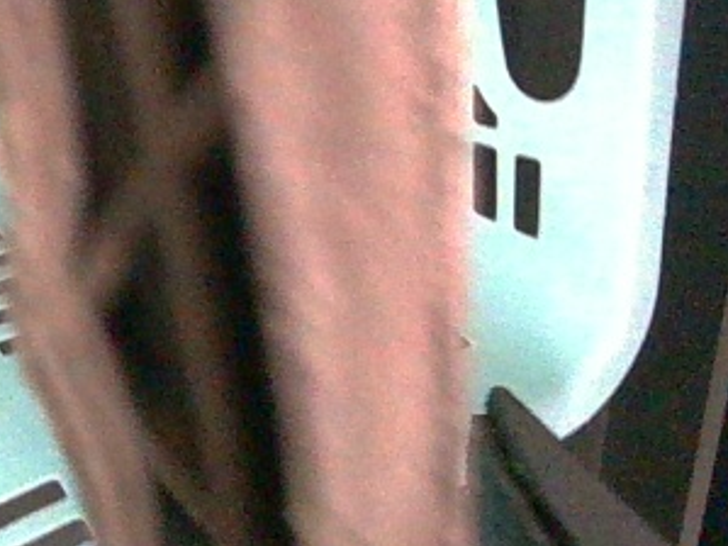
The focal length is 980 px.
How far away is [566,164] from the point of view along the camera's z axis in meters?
0.276

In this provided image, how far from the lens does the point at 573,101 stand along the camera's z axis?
0.267 metres

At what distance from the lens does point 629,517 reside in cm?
8.3

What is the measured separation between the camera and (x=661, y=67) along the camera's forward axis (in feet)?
0.829
